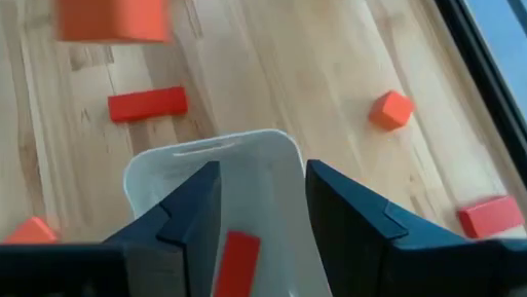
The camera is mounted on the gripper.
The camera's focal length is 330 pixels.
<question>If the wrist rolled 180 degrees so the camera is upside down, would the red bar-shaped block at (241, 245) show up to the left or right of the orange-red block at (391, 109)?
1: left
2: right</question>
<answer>2: right</answer>
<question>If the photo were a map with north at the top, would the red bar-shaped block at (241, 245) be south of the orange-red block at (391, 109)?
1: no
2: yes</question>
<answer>2: yes</answer>
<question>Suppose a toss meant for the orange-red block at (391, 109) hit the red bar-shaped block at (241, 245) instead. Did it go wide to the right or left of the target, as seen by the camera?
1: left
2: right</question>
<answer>1: left</answer>
